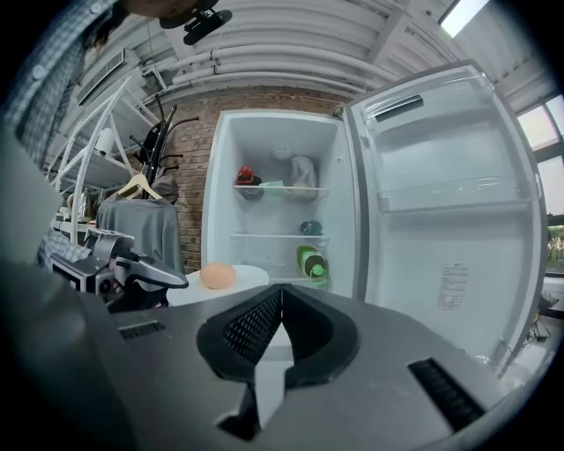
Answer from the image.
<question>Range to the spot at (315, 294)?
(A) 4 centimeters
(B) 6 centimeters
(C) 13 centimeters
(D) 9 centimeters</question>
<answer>D</answer>
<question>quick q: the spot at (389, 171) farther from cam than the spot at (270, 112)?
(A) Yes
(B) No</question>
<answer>B</answer>
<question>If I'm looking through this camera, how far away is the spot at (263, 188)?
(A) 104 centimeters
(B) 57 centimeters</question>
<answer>B</answer>
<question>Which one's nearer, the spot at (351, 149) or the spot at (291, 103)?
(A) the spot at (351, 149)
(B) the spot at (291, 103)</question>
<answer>A</answer>
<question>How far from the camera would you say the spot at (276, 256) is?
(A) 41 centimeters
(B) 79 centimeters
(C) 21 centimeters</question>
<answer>B</answer>
